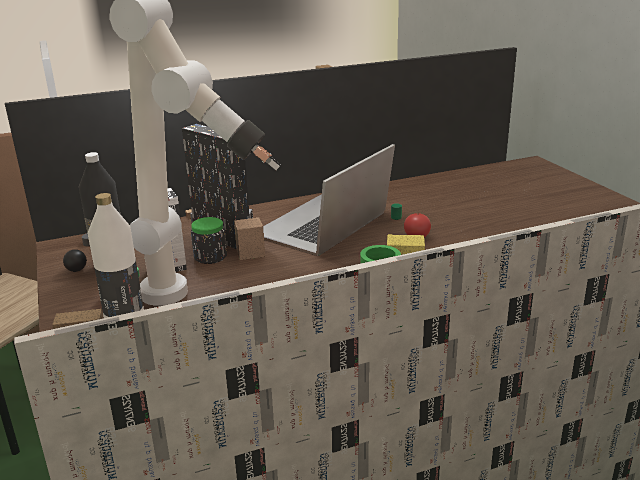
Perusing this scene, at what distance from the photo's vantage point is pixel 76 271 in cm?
176.2

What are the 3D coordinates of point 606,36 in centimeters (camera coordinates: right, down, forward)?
(165.1, -117.3, 391.7)

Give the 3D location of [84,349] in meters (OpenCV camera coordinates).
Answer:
(-0.415, 0.193, 1.198)

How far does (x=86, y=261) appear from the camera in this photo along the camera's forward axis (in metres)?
1.771

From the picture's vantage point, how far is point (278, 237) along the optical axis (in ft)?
6.237

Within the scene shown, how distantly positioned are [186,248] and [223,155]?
0.296 metres

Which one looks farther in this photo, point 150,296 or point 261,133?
point 150,296

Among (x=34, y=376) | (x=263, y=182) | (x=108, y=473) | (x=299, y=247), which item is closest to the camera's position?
(x=34, y=376)

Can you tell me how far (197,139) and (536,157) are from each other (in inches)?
51.36

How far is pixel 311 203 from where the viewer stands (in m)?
2.116

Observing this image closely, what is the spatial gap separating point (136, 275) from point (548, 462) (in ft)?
3.957

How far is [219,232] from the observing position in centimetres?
177.1

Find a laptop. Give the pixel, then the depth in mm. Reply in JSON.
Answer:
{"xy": [339, 208], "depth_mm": 1814}

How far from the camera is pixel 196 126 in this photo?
1844 millimetres

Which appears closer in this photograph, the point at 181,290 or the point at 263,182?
the point at 181,290

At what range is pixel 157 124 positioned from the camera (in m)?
1.437

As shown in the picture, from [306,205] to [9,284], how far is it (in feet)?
4.339

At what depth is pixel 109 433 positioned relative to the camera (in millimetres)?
1287
